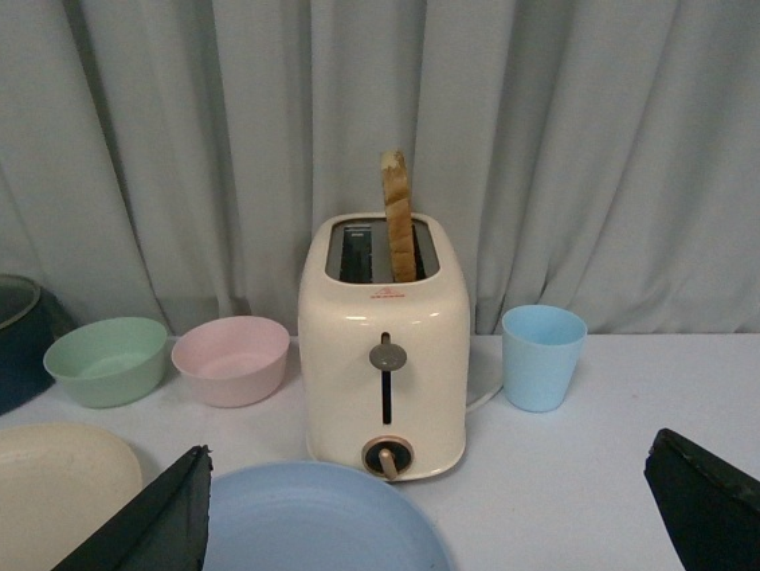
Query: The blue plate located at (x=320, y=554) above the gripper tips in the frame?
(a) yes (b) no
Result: b
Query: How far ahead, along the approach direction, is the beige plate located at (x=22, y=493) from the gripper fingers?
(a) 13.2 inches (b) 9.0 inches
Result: b
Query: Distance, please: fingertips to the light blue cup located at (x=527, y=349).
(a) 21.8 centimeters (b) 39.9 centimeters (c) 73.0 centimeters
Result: b
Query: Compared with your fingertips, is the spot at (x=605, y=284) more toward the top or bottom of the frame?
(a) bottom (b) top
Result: b
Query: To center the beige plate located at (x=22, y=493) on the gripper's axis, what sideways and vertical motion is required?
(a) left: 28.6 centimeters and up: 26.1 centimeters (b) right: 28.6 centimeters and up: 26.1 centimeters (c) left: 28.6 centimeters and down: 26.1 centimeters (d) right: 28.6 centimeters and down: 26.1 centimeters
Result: c
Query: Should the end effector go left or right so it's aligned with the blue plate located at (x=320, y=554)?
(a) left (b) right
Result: a
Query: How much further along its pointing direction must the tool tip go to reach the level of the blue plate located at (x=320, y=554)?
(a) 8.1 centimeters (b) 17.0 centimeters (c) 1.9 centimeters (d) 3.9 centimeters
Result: b
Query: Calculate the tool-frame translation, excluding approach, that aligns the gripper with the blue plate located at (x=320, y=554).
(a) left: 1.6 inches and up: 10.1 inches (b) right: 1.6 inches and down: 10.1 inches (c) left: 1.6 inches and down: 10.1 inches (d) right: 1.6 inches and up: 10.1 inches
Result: c
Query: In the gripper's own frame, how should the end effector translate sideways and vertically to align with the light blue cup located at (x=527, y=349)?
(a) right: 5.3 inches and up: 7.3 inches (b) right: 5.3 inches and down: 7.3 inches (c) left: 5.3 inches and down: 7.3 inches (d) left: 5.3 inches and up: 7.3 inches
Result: b
